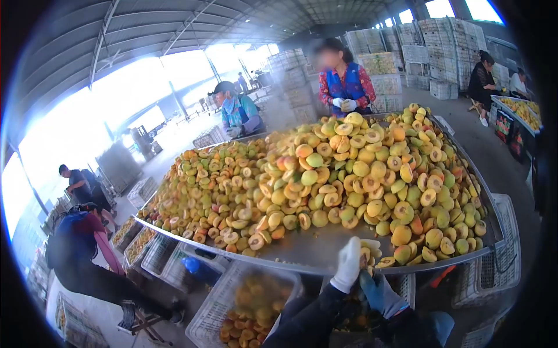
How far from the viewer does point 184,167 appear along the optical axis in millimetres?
1053

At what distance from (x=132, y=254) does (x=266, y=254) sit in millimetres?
1435

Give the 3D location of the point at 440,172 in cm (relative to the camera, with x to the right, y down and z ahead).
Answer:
(58.9, 0.0, 42.8)

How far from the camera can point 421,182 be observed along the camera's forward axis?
435 millimetres

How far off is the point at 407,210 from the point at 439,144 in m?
0.424

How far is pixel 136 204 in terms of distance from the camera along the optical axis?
1.666m

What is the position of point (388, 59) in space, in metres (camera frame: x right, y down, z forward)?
(1.423, -1.418, 1.539)

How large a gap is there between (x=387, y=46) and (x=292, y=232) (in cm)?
677.4

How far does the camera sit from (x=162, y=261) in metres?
1.188

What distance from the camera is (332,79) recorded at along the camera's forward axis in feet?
4.122

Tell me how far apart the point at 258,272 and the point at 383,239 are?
0.690 m

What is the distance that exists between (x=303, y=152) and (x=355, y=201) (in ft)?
0.857

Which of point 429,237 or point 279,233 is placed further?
point 279,233

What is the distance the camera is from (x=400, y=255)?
1.210 ft

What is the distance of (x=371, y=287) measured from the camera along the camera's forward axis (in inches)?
10.68

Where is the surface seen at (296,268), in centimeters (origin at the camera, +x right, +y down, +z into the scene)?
(7.0, 31.8, 52.3)

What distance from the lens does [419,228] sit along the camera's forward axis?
0.382 m

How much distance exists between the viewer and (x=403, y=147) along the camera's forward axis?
0.508 meters

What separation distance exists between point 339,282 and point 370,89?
138.2cm
